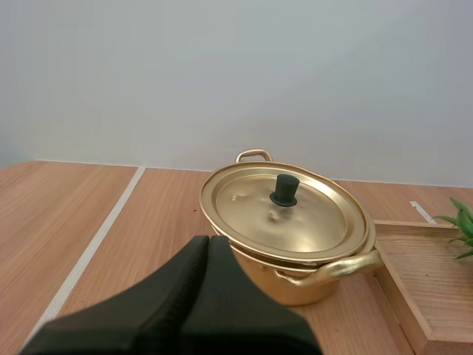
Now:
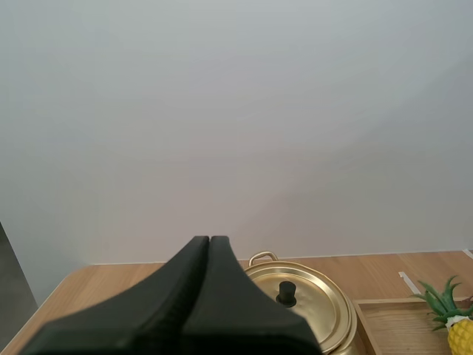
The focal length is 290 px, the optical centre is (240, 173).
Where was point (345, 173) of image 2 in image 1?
[369, 70]
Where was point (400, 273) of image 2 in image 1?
[411, 202]
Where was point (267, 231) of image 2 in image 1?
[260, 138]
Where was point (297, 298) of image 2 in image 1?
[298, 199]
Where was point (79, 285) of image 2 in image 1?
[16, 178]
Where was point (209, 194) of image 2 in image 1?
[193, 78]
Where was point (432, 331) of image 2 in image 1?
[454, 259]
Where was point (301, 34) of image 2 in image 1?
out of view
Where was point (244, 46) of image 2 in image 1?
out of view
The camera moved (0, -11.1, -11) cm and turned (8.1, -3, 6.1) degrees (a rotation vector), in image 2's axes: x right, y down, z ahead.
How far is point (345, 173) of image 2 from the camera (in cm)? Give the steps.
Match in image 1: (369, 70)
Lens distortion: small
With the camera's turn undone = (369, 70) rotated by (-8.1, 3, -6.1) degrees = (372, 99)
Shift in y = 99 - 173 = -74 px
Pixels from centre = 99 - 173 = -74 px
Depth = (focal length × move down - pixels from centre × move ahead) / shift = (290 × (-11.1) - (-74) × (-11)) / (-74) = (-3219 - 814) / (-74) = -4033 / (-74) = 54.5 cm
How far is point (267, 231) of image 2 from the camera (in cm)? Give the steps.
Match in image 1: (260, 138)
Lens distortion: small
With the camera's turn undone = (260, 138) rotated by (-8.1, 3, -6.1) degrees = (273, 176)
Shift in y = 176 - 231 = -55 px
Pixels from centre = 176 - 173 = 3 px
Depth = (focal length × move down - pixels from centre × move ahead) / shift = (290 × (-11.1) - 3 × (-11)) / (-55) = (-3219 - (-33)) / (-55) = -3186 / (-55) = 57.9 cm
